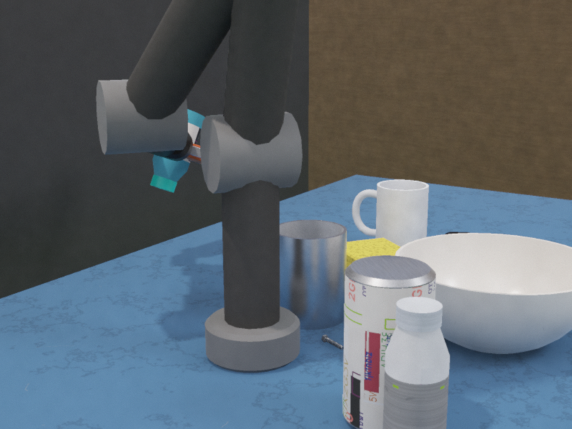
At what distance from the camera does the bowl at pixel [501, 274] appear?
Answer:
81.5 cm.
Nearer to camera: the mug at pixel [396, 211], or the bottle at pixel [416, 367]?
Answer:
The bottle is the nearer one.
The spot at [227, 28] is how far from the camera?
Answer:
About 61.8 cm from the camera.
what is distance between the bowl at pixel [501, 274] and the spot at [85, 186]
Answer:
Close to 58.8 cm.
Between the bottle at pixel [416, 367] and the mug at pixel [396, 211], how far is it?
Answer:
My estimate is 48.8 cm.
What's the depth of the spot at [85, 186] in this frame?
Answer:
I'd estimate 109.4 cm.
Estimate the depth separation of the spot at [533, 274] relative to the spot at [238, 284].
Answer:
Estimated 12.7 cm.
